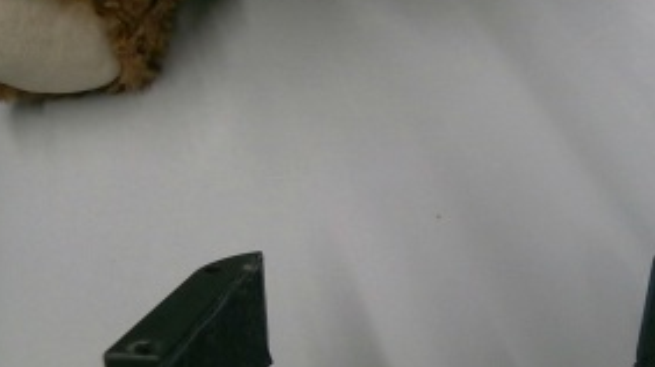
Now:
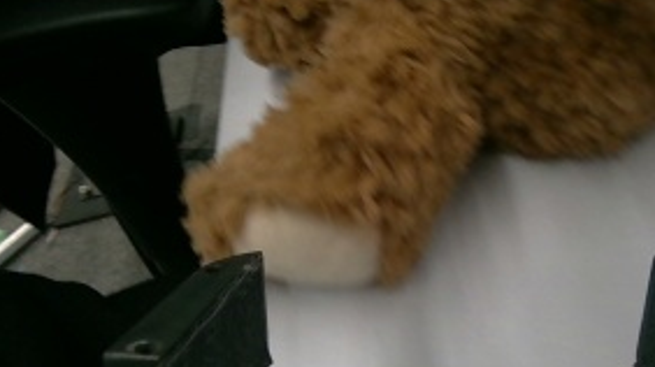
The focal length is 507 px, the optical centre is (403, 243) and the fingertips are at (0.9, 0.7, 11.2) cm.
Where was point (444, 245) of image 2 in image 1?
[186, 54]
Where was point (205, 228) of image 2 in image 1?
out of view
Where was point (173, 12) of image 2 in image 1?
out of view
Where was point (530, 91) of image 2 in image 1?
out of view
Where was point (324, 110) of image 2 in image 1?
out of view
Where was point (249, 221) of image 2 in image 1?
out of view
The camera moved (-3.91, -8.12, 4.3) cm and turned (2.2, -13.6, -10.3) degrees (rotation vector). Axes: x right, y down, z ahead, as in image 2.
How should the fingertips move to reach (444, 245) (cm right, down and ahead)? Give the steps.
Match in image 1: (186, 54)
Lens distortion: small
With the camera's turn undone = (186, 54) rotated by (-2.2, 13.6, 10.3) degrees = (351, 64)
Disparity in y = 64 - 245 = -181 px
Pixels from centre = 64 - 243 = -179 px
Depth = (focal length * move down - pixels from centre * move ahead) / disparity = (507 * (-8.12) - (-179) * 4.3) / (-181) = (-4116.84 - (-769.7)) / (-181) = -3347.14 / (-181) = 18.5 cm
Right of the camera = (x - centre x) * depth / focal length = (444 - 403) * 18.5 / 507 = 1.5 cm
Down from the camera = (y - centre y) * depth / focal length = (245 - 243) * 18.5 / 507 = 0.1 cm
Offset = (right, down, depth) - fingertips = (1.5, 0.1, 18.5) - (0.9, 0.7, 11.2) = (0.6, -0.6, 7.3) cm
Between the fingers? no
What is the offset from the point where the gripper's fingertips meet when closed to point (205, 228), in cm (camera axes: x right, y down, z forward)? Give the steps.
Match in image 1: out of view, so can't triangulate
Depth: about 15.4 cm
Right of the camera = (x - centre x) * depth / focal length = (205 - 403) * 15.4 / 507 = -6.0 cm
Down from the camera = (y - centre y) * depth / focal length = (228 - 243) * 15.4 / 507 = -0.5 cm
Offset = (right, down, depth) - fingertips = (-6.0, -0.5, 15.4) - (0.9, 0.7, 11.2) = (-6.9, -1.2, 4.2) cm
Between the fingers? no
